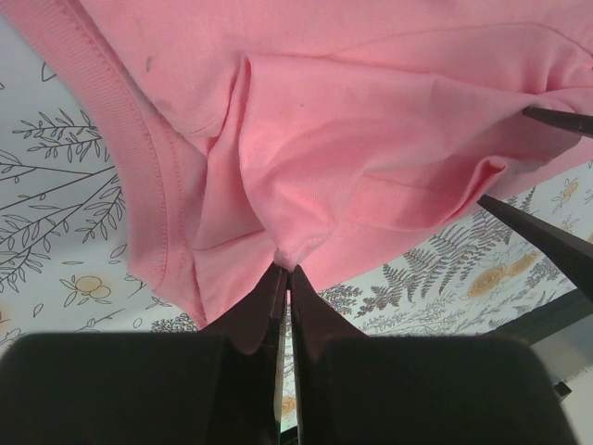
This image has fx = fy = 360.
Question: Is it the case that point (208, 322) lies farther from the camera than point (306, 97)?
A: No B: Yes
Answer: B

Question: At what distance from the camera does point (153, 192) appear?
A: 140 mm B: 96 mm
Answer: A

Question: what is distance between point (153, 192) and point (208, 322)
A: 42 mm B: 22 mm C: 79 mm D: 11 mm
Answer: C

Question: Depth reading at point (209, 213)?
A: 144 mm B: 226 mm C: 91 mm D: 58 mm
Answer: A

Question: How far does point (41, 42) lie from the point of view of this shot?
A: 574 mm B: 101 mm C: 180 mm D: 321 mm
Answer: B

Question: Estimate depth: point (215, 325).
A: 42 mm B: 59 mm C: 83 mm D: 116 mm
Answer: C

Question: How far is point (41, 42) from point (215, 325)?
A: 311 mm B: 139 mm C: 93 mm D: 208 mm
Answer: C

